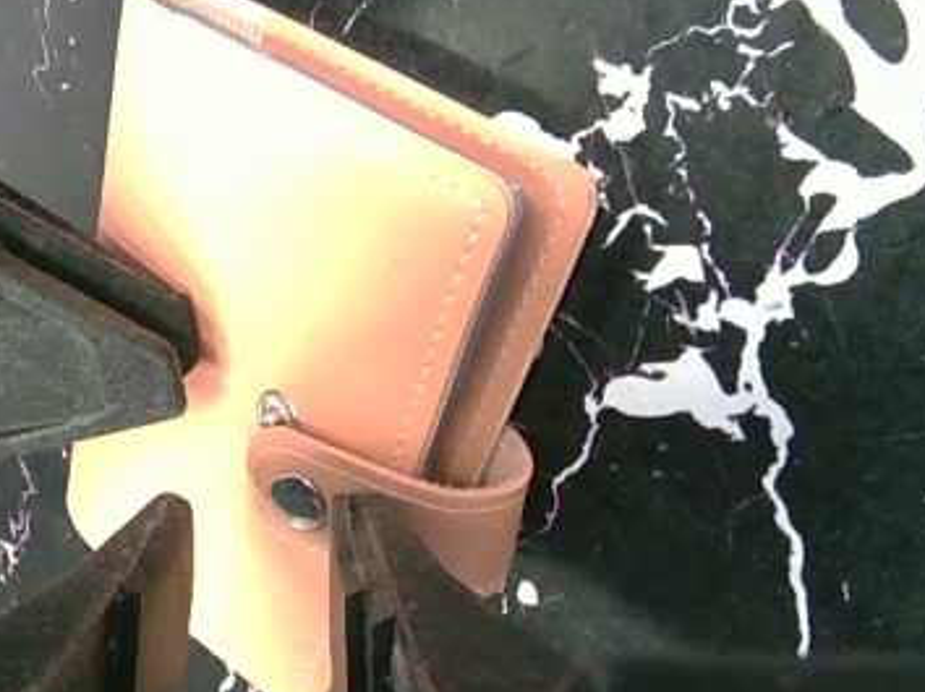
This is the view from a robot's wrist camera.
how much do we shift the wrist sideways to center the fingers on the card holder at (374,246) Right by 0.6 inches.
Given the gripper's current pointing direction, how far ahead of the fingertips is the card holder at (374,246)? 0.7 inches.
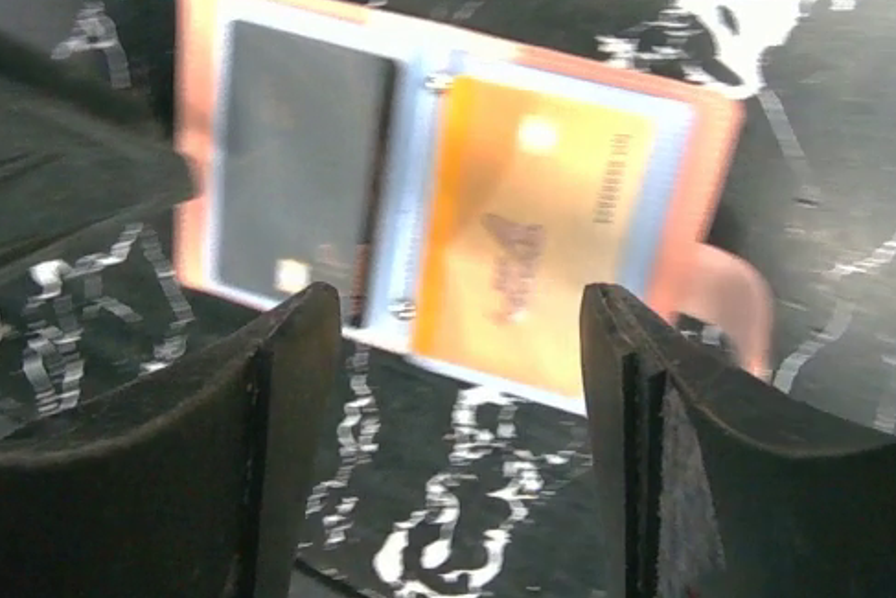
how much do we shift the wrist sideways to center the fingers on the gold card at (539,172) Right by 0.8 inches.
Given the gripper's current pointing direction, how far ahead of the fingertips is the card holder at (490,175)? 2.2 inches.
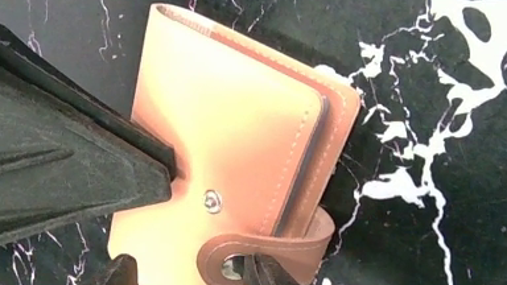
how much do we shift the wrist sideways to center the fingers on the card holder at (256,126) Right by 0.8 inches.
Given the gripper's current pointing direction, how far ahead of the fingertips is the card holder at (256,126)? 1.4 inches.
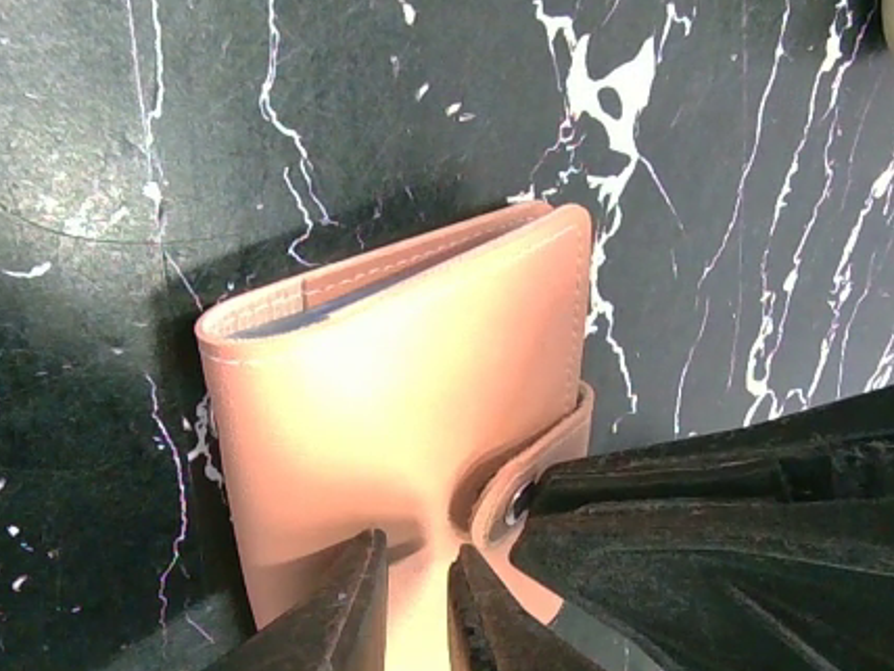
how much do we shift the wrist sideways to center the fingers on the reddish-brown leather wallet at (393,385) Left by 0.1 inches.
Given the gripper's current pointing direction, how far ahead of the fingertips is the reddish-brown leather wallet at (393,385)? 0.4 inches.
